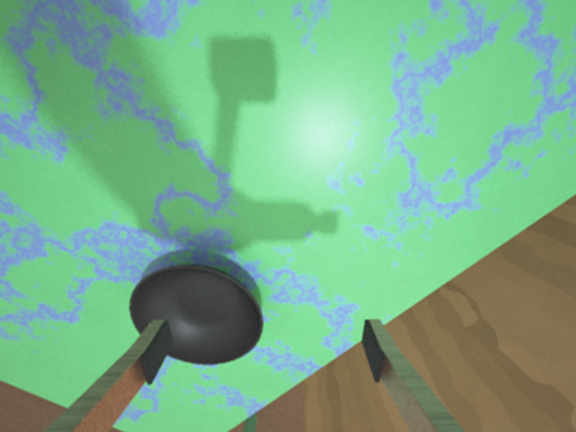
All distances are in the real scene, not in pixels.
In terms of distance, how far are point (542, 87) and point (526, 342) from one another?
46.5 cm

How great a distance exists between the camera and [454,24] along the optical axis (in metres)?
0.175

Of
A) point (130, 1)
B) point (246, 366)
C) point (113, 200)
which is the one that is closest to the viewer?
point (130, 1)

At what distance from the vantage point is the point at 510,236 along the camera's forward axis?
0.242 metres

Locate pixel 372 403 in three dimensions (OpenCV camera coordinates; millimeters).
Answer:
(205, 453, 561)

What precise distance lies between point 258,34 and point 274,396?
0.456 m

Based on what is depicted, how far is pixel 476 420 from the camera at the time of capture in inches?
15.93

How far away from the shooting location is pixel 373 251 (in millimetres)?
254

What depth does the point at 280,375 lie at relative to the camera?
0.341 metres

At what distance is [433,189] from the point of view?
22.5 cm

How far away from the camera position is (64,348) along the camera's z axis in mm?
329

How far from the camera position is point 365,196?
0.755 feet

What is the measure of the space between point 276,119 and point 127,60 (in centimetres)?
12.8

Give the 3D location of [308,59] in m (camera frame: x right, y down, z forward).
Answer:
(0.017, -0.125, 0.187)

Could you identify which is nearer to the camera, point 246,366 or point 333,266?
point 333,266

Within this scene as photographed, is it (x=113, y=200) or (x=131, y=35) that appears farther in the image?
(x=113, y=200)

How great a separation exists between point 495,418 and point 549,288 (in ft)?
0.851
